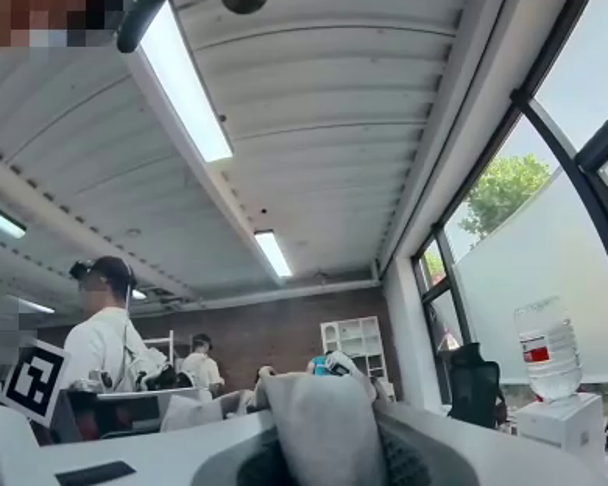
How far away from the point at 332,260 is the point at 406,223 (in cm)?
175.9

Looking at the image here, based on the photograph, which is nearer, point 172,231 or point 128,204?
point 128,204

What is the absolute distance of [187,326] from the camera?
488.6cm

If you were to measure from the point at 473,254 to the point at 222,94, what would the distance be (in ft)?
8.782

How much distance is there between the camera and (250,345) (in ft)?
14.990

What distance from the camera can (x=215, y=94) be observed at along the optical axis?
165.2 cm

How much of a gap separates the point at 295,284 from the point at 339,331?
1.340m

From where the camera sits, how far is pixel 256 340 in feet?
15.081

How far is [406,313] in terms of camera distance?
11.149 feet

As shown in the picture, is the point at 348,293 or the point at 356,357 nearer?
the point at 356,357

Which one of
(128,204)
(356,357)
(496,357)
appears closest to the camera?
(496,357)

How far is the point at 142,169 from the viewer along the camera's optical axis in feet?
7.070

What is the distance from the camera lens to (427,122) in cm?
186.7

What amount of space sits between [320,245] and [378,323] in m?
2.027

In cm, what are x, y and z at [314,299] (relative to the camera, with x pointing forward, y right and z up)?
(483.7, 19.8, -118.9)

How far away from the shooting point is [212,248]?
362.9cm

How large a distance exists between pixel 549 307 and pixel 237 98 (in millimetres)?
2316

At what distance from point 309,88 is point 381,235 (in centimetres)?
260.9

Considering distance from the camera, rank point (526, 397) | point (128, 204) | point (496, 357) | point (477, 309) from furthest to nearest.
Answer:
point (128, 204), point (477, 309), point (496, 357), point (526, 397)

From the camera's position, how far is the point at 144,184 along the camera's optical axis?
7.643 feet

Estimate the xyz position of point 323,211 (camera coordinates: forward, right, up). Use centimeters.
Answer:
(303.6, 24.4, 41.3)

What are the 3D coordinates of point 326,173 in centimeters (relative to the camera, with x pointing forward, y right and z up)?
(246.0, 22.5, 73.0)

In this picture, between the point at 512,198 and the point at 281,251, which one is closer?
the point at 512,198
